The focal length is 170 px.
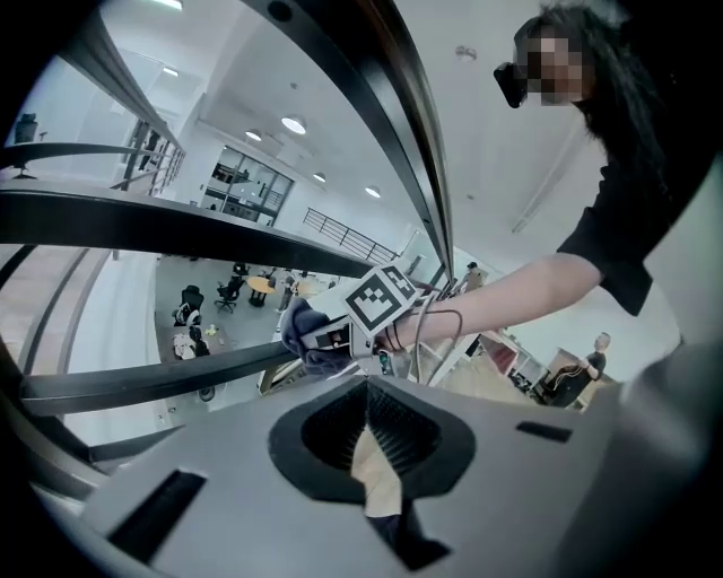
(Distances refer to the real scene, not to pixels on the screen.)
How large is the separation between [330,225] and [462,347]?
7.450 meters

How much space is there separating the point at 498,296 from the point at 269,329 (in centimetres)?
573.4

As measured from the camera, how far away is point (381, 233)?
6.423 meters

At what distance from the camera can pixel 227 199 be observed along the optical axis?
5.499m

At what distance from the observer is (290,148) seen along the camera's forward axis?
4868mm

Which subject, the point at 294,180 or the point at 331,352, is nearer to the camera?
the point at 331,352

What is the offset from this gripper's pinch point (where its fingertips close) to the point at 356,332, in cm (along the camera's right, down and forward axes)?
(-2.0, 0.1, 10.4)

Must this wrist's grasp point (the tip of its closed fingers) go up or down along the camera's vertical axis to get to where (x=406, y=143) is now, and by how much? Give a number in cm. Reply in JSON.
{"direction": "up", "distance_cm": 24.2}

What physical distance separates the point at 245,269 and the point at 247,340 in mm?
3301

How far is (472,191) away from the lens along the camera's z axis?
3668 millimetres

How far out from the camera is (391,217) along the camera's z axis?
20.204 feet

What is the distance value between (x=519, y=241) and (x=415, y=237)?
3434mm

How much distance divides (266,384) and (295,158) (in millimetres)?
7660

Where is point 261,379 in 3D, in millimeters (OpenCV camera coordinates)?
(-2190, 1897, 3034)

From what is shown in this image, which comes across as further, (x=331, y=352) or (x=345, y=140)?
(x=345, y=140)

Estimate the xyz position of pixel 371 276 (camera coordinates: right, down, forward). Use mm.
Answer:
(6, -16, 195)

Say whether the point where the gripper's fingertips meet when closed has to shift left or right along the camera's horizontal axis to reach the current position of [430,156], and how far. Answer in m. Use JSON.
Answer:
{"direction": "right", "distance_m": 0.092}

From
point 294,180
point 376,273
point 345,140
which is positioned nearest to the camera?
point 376,273

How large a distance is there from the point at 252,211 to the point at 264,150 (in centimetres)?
277.4

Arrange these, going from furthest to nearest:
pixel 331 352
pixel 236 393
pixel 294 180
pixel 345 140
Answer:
pixel 294 180
pixel 345 140
pixel 236 393
pixel 331 352

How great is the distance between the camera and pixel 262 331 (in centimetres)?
458.3

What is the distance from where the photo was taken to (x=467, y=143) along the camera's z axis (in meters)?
2.449

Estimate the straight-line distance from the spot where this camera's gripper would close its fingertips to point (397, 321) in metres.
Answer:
0.117

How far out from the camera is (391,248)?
633.1 cm

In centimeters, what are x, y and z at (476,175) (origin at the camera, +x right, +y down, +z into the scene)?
(256.8, -267.0, 311.9)

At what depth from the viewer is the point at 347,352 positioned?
267mm

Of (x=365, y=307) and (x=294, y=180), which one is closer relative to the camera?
(x=365, y=307)
